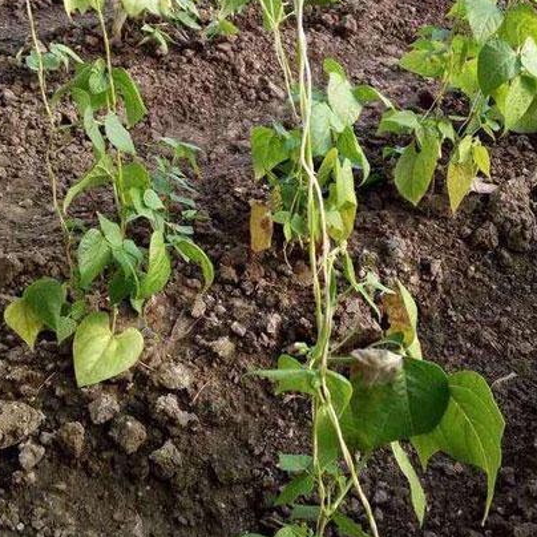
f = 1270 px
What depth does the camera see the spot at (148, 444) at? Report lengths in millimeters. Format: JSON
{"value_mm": 1123}

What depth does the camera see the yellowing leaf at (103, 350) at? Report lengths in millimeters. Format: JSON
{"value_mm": 1118}

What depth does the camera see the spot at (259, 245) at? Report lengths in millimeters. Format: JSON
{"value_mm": 1266}

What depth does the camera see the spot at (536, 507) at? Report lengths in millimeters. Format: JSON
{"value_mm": 1053}

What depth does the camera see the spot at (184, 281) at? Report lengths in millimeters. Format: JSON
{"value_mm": 1257}

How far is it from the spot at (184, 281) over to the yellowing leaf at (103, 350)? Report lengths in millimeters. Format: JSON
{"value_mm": 162}

